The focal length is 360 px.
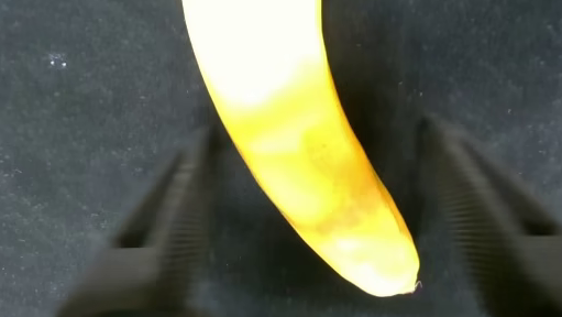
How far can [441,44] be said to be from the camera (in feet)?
0.377

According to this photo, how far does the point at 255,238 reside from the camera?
14.8 centimetres

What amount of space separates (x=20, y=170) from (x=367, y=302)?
0.512 ft

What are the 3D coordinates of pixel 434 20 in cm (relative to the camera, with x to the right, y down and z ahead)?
(5.0, -4.4, 11.1)

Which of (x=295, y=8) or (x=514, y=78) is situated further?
(x=514, y=78)

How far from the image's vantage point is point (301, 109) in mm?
87

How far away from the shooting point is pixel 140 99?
114mm

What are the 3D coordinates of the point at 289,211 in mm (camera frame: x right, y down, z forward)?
(3, 16, 106)

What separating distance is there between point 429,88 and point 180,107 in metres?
0.086

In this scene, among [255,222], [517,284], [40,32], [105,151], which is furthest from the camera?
[255,222]

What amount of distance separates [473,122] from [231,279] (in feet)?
0.388

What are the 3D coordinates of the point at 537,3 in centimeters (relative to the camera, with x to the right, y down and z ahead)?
(8.3, -5.0, 11.0)

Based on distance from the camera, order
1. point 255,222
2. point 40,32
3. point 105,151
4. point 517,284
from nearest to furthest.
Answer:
1. point 517,284
2. point 40,32
3. point 105,151
4. point 255,222

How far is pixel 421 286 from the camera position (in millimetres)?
173

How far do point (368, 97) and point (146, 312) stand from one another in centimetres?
9.4

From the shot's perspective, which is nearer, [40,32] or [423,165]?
[40,32]

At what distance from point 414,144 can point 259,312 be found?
10.6cm

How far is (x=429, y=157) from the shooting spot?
109mm

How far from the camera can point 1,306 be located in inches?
6.20

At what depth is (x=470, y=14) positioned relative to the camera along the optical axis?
0.363 feet

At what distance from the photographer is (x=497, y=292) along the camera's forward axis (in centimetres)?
7.6
